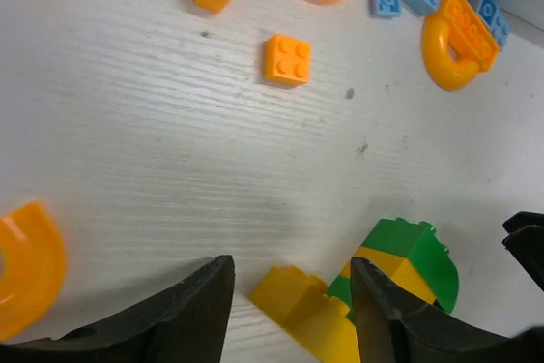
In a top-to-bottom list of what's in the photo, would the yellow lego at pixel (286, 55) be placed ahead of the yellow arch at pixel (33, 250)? Yes
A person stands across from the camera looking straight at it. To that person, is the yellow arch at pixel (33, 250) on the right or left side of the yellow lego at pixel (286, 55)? Right
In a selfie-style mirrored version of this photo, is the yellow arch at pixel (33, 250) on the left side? No
